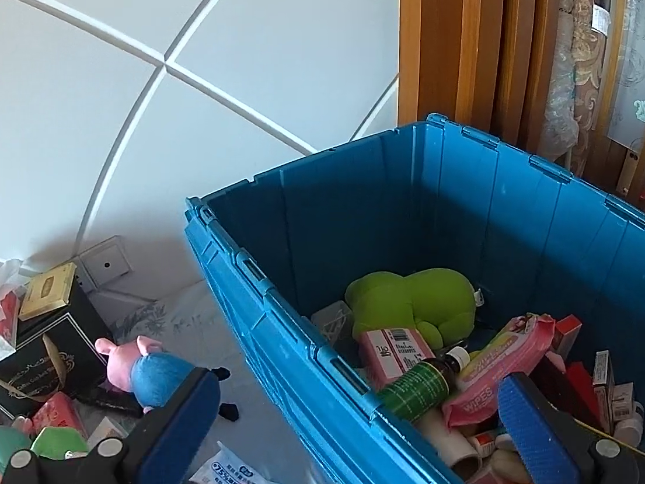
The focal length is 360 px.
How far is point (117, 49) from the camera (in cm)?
37.1
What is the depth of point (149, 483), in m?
0.063
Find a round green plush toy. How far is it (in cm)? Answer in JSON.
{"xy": [436, 302], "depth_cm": 53.7}
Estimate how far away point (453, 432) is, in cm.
33.3
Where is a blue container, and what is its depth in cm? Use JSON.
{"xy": [436, 191], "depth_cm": 58.0}
